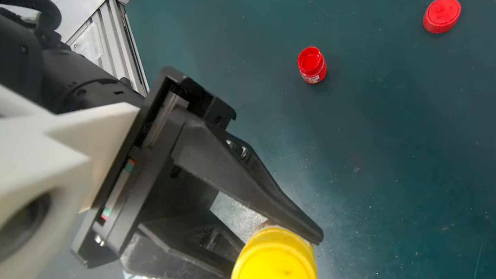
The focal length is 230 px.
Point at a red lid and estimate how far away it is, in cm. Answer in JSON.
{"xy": [441, 15], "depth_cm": 26.4}
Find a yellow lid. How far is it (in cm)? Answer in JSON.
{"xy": [275, 275], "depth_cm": 9.2}
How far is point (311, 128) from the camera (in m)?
0.315
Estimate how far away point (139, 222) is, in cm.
11.8
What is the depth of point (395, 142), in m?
0.275
